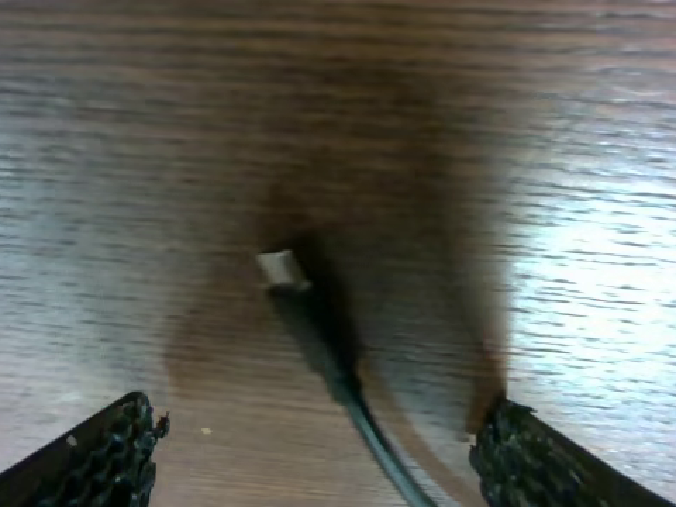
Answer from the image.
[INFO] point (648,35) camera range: 6.4 cm
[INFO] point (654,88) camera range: 6.7 cm
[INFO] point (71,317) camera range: 9.2 cm
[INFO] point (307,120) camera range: 7.1 cm
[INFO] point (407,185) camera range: 7.5 cm
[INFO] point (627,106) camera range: 6.8 cm
